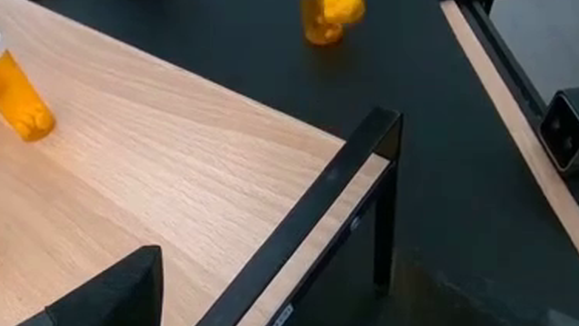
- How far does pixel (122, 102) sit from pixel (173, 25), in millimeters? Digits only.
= 315
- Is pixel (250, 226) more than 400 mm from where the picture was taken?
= No.
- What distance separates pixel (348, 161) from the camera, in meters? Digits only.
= 0.198
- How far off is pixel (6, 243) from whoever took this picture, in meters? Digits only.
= 0.231
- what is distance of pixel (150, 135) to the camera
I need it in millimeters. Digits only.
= 263
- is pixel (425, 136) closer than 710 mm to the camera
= Yes.
